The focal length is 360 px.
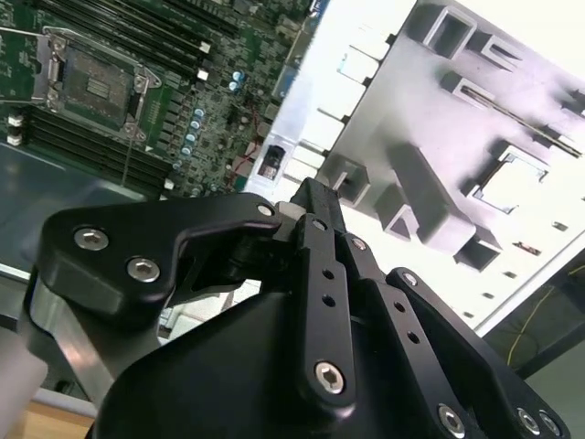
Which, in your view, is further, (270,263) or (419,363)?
(270,263)

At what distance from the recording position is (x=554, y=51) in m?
0.31

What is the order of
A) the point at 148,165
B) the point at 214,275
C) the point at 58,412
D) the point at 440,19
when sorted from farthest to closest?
the point at 58,412 > the point at 148,165 > the point at 440,19 > the point at 214,275

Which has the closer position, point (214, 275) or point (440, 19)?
point (214, 275)

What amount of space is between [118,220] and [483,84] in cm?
34.6

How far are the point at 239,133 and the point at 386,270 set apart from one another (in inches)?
9.64

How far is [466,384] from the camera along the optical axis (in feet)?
0.30

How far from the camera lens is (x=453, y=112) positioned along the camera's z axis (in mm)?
339

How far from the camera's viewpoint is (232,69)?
0.31 metres

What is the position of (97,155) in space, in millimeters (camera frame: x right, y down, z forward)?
(-194, -62, 360)

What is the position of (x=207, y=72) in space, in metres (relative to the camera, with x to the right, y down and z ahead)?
(-0.070, -0.122, 0.304)

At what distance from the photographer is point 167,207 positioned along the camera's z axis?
9.2 centimetres

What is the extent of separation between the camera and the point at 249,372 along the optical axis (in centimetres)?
6.6

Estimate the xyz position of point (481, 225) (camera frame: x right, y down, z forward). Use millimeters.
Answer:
(213, 9, 402)

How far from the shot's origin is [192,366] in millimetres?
61

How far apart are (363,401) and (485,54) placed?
1.025ft

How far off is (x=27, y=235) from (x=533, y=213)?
19.33 inches

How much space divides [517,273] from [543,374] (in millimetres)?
1800

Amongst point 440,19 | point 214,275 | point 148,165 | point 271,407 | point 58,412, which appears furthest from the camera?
point 58,412

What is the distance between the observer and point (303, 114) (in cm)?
18.1

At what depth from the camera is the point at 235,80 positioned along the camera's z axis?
0.31 m

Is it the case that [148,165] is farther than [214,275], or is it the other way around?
[148,165]

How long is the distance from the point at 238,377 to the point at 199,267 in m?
0.04
